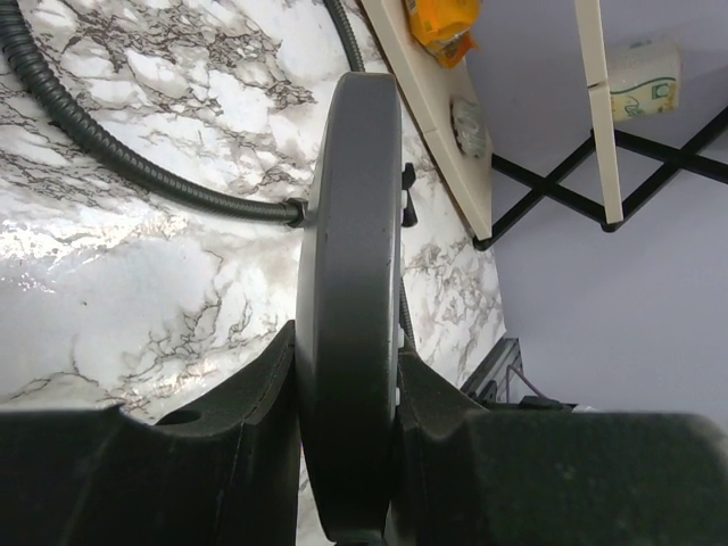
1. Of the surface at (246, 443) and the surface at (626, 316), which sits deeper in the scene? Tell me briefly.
The surface at (626, 316) is further.
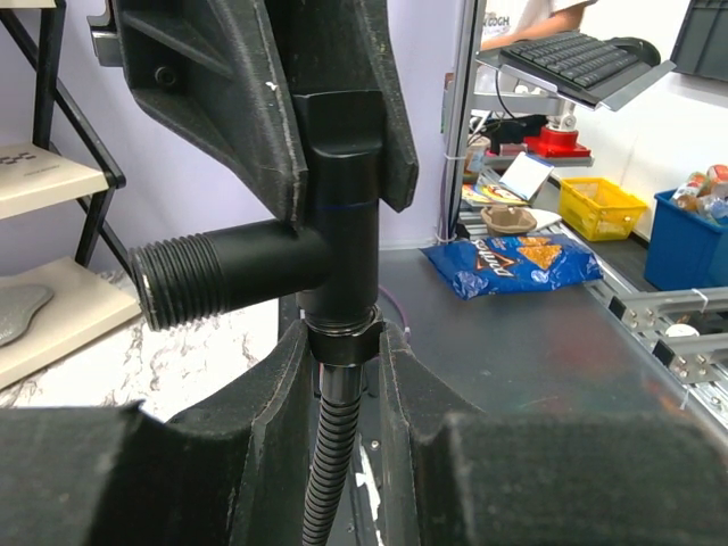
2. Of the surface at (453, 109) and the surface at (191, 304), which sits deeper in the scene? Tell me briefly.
The surface at (453, 109) is further.
